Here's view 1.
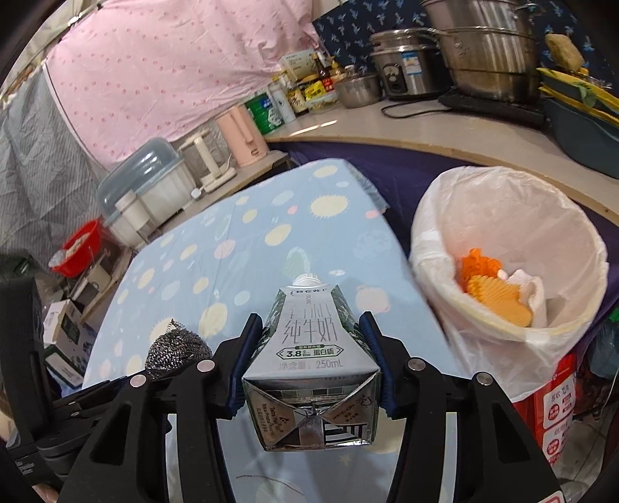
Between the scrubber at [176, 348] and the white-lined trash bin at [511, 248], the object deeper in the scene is the white-lined trash bin.
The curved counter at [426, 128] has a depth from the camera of 15.9 inches.
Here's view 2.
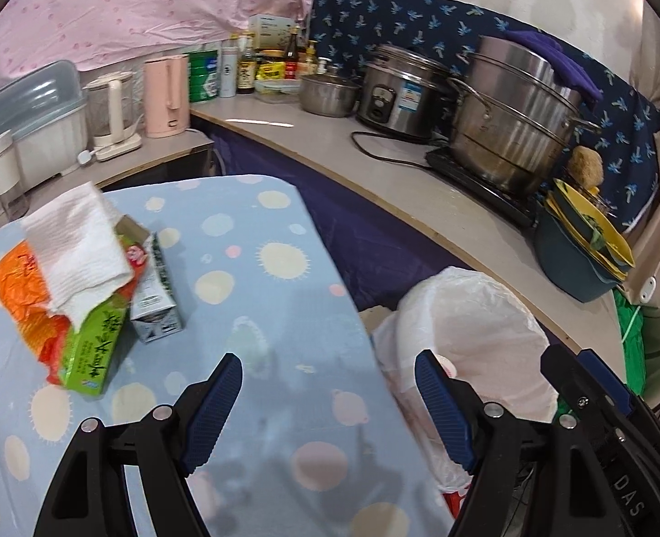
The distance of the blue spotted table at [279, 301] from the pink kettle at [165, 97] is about 27.1 inches.
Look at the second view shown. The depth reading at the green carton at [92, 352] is 6.7 inches.
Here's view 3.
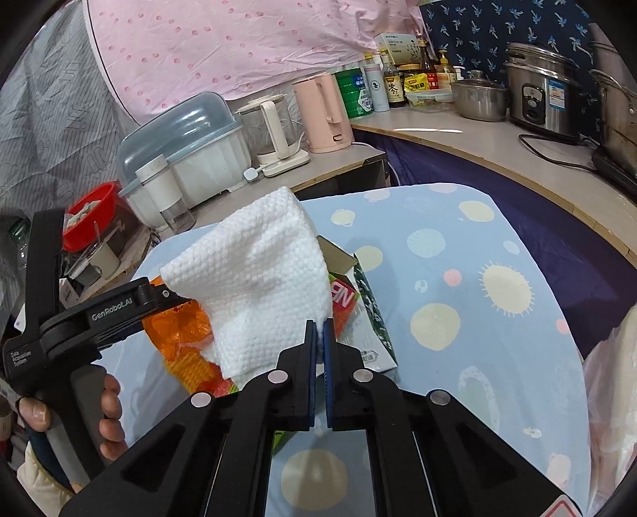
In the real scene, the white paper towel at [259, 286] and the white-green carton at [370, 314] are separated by 3.3 inches, point to point.
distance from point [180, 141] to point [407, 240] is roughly 24.4 inches
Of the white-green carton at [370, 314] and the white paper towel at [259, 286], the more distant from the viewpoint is the white-green carton.
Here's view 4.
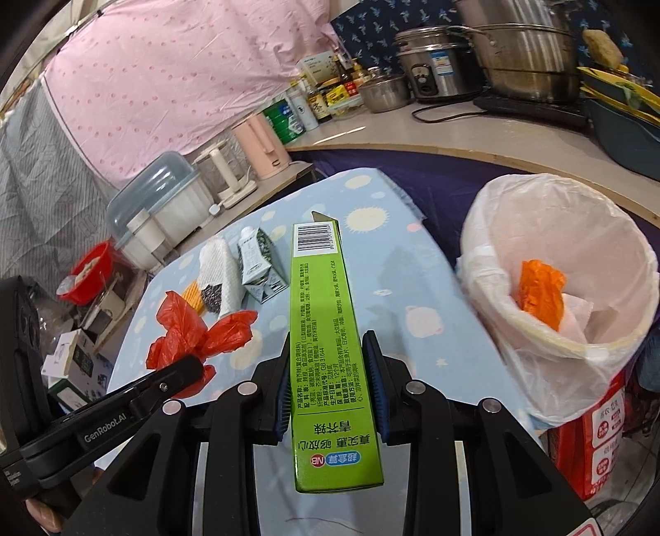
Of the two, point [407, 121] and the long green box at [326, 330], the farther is point [407, 121].
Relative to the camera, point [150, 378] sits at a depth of 4.5 inches.
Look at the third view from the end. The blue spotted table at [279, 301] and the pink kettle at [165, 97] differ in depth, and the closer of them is the blue spotted table.
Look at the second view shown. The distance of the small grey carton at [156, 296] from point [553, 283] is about 23.6 inches.
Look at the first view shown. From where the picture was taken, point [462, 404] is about 2.4 inches away.
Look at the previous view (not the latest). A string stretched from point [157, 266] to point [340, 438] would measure 17.2 inches.
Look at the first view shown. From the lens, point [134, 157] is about 26.3 inches away.
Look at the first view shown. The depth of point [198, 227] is 20.7 inches.
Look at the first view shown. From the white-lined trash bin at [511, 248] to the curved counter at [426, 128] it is 11.5 inches.
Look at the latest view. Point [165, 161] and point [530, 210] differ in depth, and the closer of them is point [530, 210].
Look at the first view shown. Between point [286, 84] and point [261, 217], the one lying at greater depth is point [286, 84].
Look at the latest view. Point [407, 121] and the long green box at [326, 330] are 25.6 inches apart.
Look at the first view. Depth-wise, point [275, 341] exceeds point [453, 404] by 1.3 inches.
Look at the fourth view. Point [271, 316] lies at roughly 12.2 inches from the camera.
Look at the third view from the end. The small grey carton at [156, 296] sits 8.7 inches from the camera.
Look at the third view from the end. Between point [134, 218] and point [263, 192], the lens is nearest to point [134, 218].
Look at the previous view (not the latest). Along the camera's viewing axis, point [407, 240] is 10.9 inches out.
